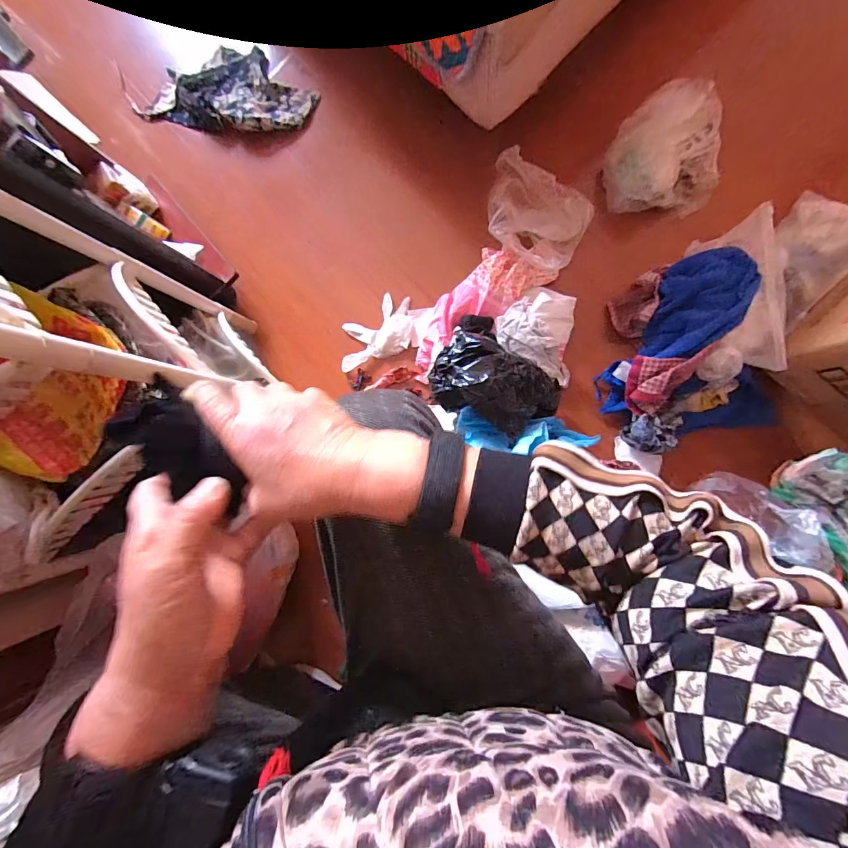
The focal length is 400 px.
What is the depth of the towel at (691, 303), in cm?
62.6
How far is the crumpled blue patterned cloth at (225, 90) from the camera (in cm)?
82.3
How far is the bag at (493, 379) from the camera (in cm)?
64.2
